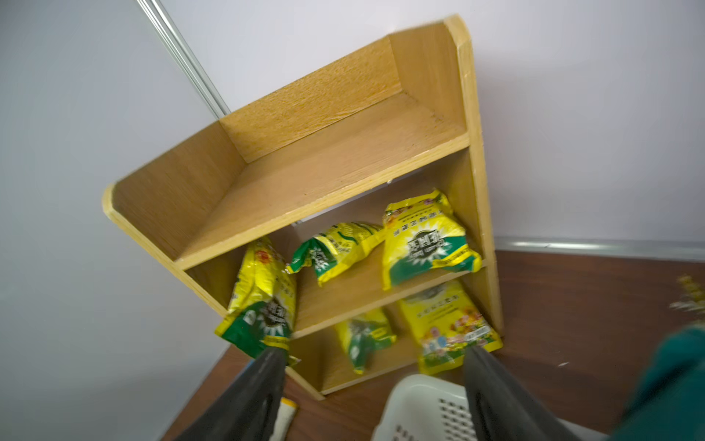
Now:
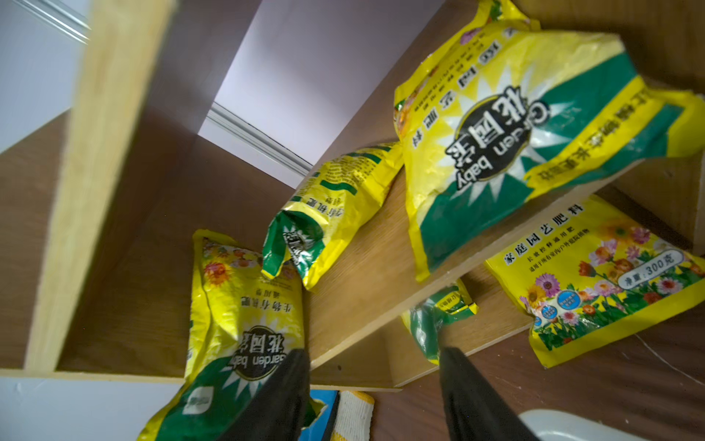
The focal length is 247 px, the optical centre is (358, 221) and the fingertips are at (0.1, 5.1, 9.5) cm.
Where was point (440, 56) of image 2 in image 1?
[414, 201]
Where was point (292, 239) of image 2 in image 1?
[318, 254]
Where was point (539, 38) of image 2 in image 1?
[447, 219]
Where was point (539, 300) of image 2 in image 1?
[428, 339]
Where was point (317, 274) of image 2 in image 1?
[327, 277]
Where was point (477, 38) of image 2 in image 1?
[430, 206]
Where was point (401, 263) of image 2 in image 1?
[371, 286]
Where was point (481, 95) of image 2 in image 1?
[426, 228]
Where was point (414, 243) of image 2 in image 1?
[384, 275]
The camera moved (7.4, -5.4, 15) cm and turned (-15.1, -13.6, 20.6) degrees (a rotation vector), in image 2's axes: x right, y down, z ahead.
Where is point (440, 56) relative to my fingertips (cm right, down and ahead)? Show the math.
Match in image 1: (414, 201)
Lens distortion: small, but non-square pixels can throw off triangulation
Depth ≈ 16.4 cm
Right of the camera ≈ 5.4 cm
Down from the camera ≈ -10.2 cm
From the fingertips = (right, down, depth) - fingertips = (5.4, -10.2, 16.4) - (0.1, 5.1, 9.5) = (5.3, -15.3, 6.9) cm
Is that point where the fingertips would close? no
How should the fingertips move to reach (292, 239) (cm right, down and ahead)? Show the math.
Match in image 1: (318, 254)
Lens distortion: small
Corrected for the turn = (318, 254) rotated by (15.1, 13.6, -20.6) degrees = (379, 191)
Disparity in x = 379 - 292 = 87 px
Pixels from centre = 379 - 358 = 21 px
Depth = (focal length × move right - pixels from centre × move ahead) / disparity = (247 × 7.4 - 21 × 15) / 87 = (1827.8 - 315) / 87 = 1512.8 / 87 = 17.4 cm
Right of the camera = (x - centre x) × depth / focal length = (292 - 358) × 17.4 / 247 = -4.6 cm
Down from the camera = (y - centre y) × depth / focal length = (239 - 221) × 17.4 / 247 = 1.3 cm
From the fingertips = (right, down, depth) - fingertips = (-4.6, 1.3, 17.4) - (0.1, 5.1, 9.5) = (-4.7, -3.8, 7.9) cm
Is that point where the fingertips would close? no
